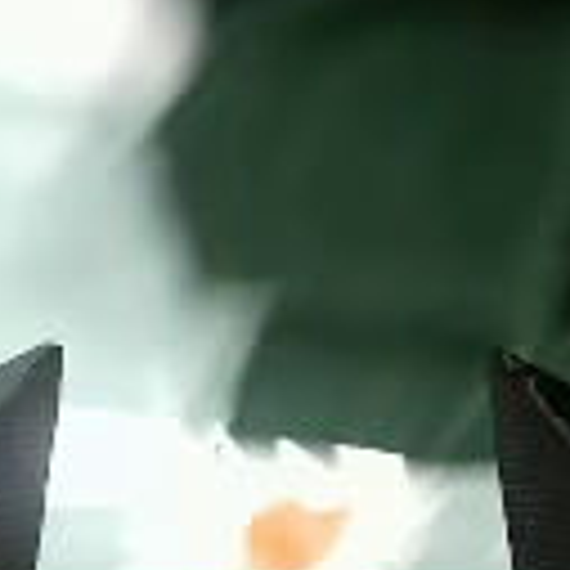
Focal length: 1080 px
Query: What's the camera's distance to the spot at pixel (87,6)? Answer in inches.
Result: 9.1
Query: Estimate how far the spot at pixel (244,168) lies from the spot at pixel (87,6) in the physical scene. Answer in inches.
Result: 2.3
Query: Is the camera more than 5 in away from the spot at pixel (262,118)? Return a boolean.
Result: true
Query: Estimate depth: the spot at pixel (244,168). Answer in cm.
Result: 26.9
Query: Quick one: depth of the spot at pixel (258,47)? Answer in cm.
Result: 25.5
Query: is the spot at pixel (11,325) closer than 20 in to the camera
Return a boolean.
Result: true
